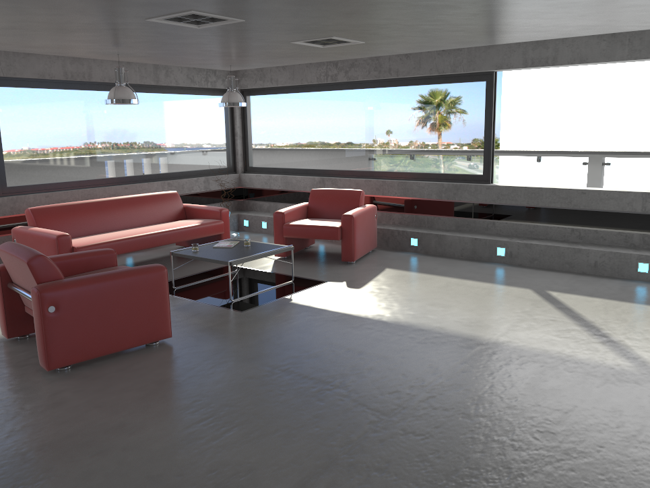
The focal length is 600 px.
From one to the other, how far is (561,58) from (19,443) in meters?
6.91

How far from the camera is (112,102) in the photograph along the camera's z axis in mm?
6867

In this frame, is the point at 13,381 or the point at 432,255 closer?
the point at 13,381

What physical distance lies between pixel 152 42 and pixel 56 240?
2.39 meters

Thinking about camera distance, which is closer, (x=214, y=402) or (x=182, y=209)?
(x=214, y=402)

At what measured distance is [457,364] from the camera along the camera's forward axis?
4.49 meters

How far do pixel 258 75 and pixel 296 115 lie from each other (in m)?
0.97

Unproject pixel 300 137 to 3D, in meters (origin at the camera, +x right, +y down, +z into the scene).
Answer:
(-0.41, -1.80, 10.13)

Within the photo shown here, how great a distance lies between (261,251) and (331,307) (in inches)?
47.1

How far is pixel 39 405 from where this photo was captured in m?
3.95

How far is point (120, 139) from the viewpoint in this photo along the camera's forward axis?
29.6 feet

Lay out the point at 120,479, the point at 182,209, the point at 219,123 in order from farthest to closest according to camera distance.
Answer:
the point at 219,123
the point at 182,209
the point at 120,479

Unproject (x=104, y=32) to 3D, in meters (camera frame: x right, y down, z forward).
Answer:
(-1.99, -1.90, 5.39)

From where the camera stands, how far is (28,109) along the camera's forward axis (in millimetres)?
7878

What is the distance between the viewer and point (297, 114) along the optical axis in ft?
33.1

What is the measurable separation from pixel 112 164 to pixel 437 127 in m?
4.84

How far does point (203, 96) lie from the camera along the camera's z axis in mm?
10209

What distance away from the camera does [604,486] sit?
2958 millimetres

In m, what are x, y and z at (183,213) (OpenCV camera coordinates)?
(-2.09, -0.45, 8.82)

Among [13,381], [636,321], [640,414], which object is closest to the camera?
[640,414]

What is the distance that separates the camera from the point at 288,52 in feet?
23.2

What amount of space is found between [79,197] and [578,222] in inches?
264

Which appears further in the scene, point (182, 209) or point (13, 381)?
point (182, 209)
